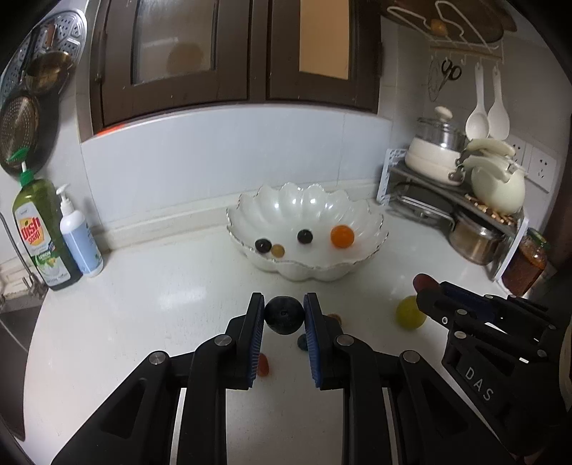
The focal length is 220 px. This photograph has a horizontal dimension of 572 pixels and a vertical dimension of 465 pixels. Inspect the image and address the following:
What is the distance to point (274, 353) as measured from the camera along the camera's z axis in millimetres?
243

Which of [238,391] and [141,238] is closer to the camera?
[238,391]

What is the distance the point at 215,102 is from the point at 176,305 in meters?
0.413

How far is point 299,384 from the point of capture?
8.26 inches

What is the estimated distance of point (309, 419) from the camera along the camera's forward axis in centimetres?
17.4

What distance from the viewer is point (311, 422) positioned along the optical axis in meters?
0.171

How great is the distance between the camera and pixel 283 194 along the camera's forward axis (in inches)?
19.09

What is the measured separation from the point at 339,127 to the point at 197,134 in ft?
1.072

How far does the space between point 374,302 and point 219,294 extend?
0.774 ft

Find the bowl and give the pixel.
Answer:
[307, 229]

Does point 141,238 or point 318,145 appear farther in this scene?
point 318,145

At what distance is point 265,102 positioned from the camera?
0.433 metres

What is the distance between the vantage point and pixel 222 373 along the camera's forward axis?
63 mm

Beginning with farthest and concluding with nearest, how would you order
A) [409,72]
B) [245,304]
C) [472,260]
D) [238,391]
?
1. [409,72]
2. [472,260]
3. [245,304]
4. [238,391]

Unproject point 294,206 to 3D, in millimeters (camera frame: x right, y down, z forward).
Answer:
(24, -82, 488)

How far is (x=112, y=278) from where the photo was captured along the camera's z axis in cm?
32.0

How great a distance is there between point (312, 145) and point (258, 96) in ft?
0.567

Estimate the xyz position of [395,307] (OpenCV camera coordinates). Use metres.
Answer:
(0.171, 0.099, 0.299)
